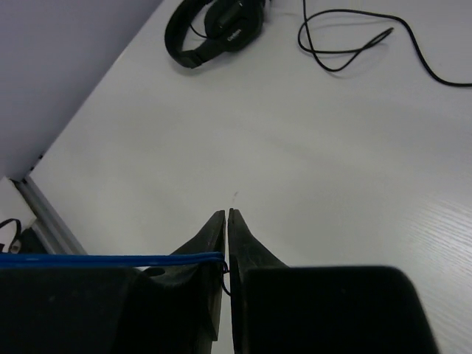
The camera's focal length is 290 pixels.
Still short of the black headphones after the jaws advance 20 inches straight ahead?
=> no
